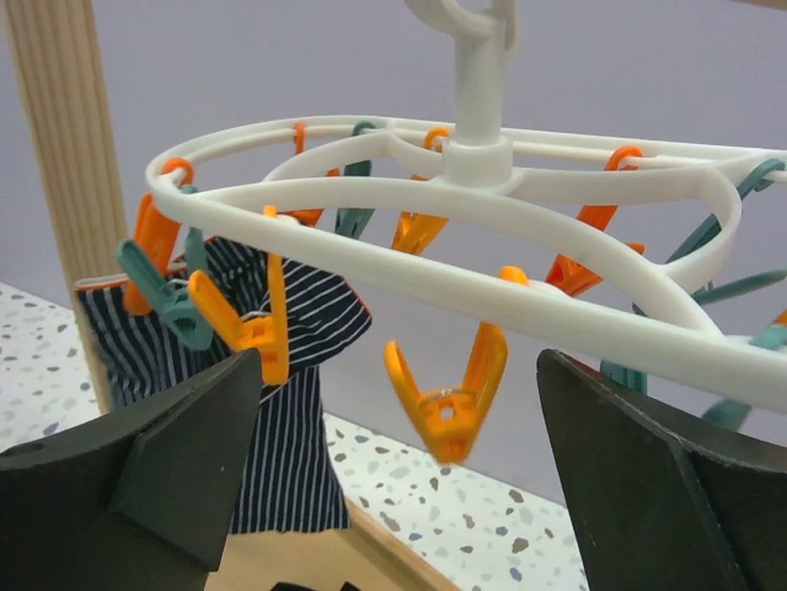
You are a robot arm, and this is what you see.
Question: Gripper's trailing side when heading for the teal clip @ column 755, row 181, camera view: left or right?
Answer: left

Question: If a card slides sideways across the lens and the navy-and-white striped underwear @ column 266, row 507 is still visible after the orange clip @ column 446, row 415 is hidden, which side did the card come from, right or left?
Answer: right

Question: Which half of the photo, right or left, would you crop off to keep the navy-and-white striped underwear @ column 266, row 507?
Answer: right

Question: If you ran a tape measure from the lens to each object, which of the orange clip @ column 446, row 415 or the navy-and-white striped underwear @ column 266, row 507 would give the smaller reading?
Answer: the orange clip

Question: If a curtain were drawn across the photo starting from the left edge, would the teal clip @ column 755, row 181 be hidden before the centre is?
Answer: no

